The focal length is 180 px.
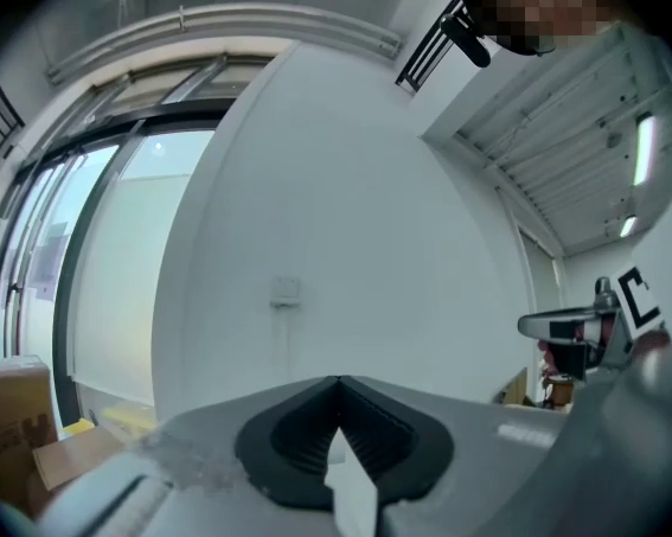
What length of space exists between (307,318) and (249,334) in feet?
0.56

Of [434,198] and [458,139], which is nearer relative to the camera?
[434,198]

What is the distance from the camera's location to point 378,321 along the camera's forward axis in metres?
0.56

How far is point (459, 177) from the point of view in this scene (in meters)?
1.09

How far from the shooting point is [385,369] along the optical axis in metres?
0.52

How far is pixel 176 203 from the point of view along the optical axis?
748 millimetres

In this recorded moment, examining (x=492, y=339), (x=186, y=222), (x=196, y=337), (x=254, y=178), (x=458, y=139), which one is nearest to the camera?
(x=196, y=337)

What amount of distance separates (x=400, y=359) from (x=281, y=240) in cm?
55.9

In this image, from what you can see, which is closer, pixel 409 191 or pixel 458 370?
pixel 458 370

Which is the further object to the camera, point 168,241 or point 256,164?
point 256,164

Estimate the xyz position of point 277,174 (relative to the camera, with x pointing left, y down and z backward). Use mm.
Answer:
(212, -350, -610)

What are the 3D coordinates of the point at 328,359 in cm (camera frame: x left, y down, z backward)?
(2.0, 26.6, -47.9)

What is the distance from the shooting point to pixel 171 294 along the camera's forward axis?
14.61 inches

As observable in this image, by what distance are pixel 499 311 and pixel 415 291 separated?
2.365ft

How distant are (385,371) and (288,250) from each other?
50.1cm

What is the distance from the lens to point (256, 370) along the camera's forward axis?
408 mm

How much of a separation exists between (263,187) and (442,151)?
1348 mm

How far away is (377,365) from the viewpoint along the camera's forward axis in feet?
1.69

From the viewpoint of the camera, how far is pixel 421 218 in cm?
78.0

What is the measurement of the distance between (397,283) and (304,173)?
0.55 metres

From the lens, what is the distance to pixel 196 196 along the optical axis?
18.66 inches

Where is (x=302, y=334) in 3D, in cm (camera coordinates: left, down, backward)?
(9.5, 18.9, -48.1)

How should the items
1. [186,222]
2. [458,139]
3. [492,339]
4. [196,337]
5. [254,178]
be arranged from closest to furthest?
[196,337]
[186,222]
[254,178]
[492,339]
[458,139]
